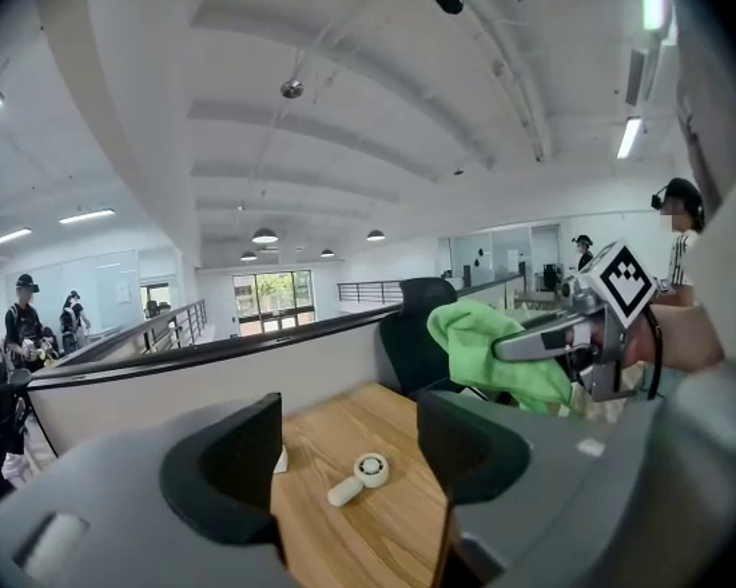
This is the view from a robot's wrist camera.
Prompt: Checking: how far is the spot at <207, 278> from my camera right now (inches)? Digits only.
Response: 209.5

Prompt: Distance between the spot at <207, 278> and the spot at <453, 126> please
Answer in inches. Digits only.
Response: 295.1

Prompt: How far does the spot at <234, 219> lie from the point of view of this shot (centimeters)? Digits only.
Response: 498.9

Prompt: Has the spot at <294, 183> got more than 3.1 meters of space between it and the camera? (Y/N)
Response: Y.

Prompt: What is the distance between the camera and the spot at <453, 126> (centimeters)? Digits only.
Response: 286.3

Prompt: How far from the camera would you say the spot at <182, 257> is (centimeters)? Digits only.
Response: 342.5

